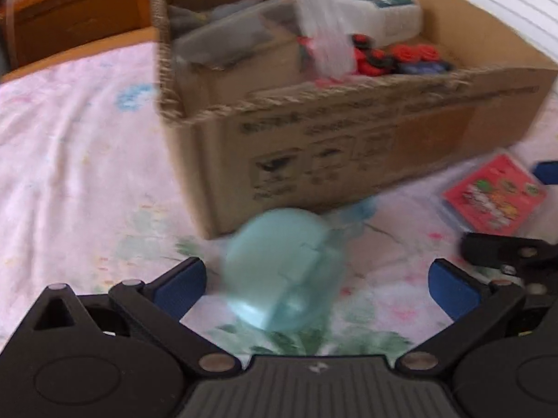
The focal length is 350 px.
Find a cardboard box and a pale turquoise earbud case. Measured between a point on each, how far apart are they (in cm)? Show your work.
Cardboard box: at (328, 147), depth: about 14.5 cm
Pale turquoise earbud case: at (285, 262), depth: about 13.7 cm
Offset across the image: about 5.0 cm
Depth offset = 14.5 - 13.7 = 0.8 cm
Distance = sqrt(offset across the image^2 + depth offset^2) = sqrt(5.0^2 + 0.8^2) = 5.1 cm
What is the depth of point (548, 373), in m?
0.05
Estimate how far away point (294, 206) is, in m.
0.17
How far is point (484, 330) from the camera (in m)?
0.07
